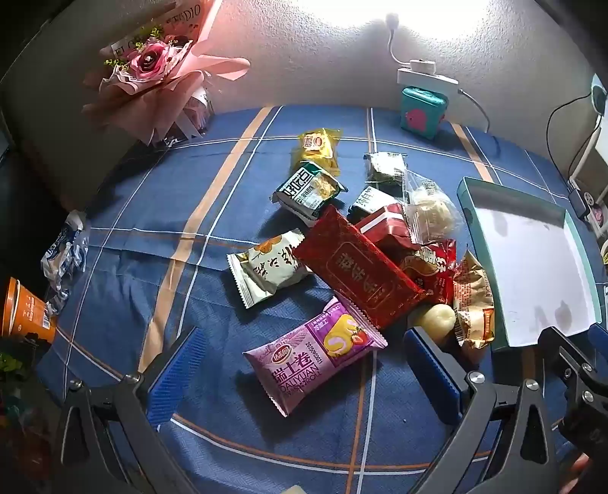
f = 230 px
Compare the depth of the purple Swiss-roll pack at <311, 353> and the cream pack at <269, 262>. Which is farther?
cream pack
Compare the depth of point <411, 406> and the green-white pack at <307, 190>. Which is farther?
green-white pack at <307, 190>
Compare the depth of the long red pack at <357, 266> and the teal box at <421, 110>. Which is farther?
teal box
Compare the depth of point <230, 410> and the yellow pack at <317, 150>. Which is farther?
yellow pack at <317, 150>
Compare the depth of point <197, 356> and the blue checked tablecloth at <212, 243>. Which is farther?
blue checked tablecloth at <212, 243>
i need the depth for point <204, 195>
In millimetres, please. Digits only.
321
